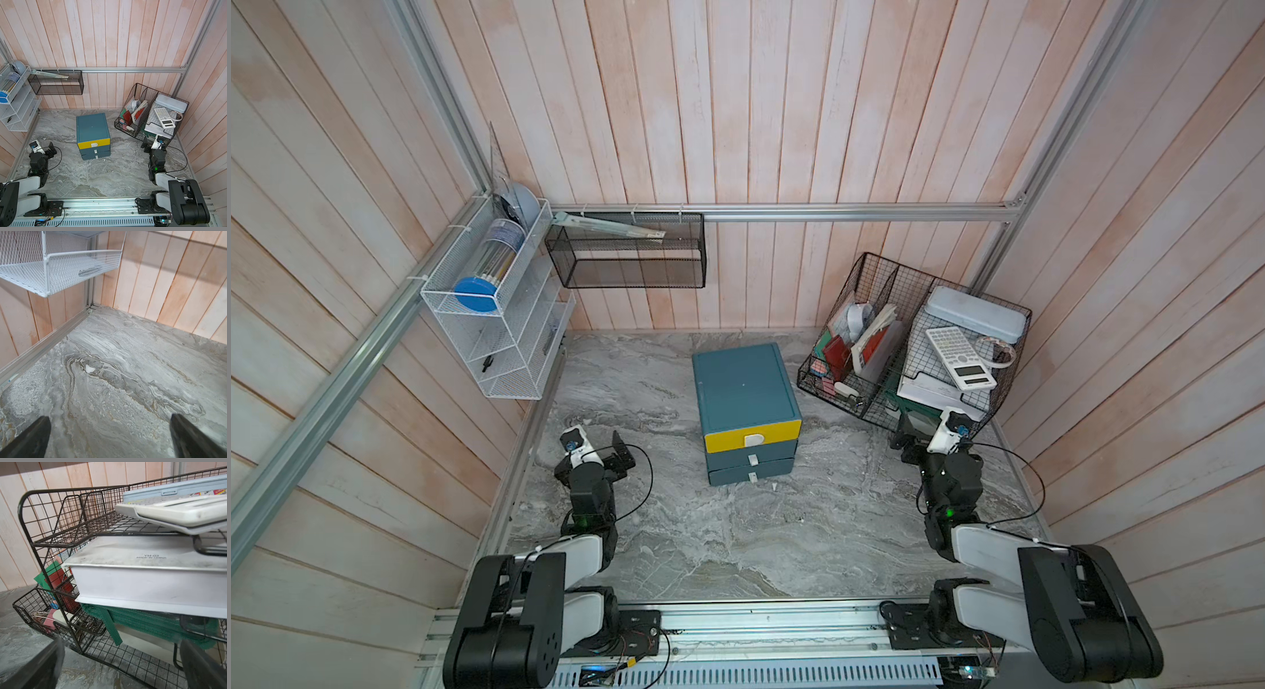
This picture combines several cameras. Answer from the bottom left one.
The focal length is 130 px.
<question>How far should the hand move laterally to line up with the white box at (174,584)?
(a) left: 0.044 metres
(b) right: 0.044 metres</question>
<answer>(b)</answer>
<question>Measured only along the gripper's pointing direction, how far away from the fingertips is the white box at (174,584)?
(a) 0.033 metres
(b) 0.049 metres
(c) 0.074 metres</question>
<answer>(a)</answer>
